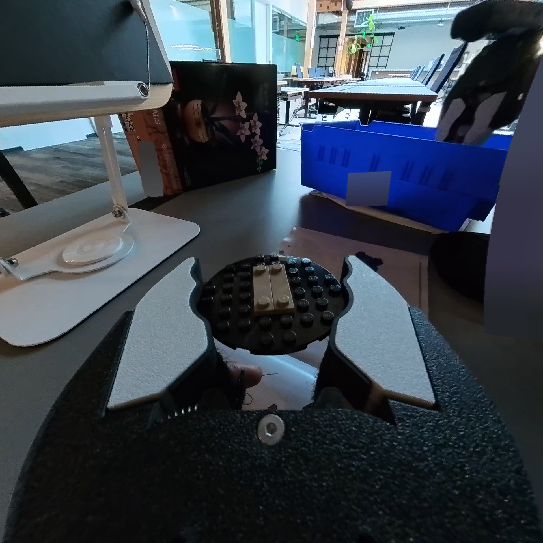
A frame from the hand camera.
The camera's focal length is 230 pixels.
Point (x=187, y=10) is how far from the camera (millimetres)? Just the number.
4049
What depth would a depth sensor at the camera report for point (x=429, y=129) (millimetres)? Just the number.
424
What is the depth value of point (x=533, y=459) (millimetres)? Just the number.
133
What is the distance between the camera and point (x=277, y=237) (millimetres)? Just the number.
320
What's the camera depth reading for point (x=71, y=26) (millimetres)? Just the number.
191
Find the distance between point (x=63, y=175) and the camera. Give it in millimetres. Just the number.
2537
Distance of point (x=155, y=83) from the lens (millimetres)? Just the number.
259
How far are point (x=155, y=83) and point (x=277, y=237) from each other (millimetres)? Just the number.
227
